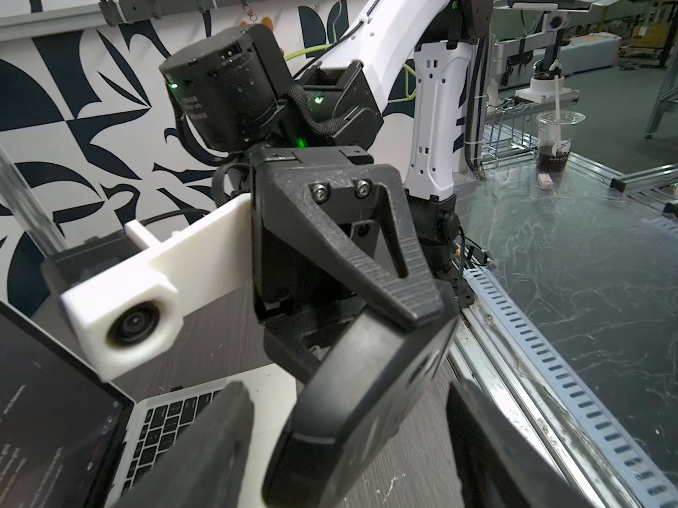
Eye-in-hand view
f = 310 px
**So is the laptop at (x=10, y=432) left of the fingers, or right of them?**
left

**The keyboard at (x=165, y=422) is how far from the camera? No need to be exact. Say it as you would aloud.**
thirty-nine centimetres

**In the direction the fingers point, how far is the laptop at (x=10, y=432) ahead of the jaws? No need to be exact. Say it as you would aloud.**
eleven centimetres

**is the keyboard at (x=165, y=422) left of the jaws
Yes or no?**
yes

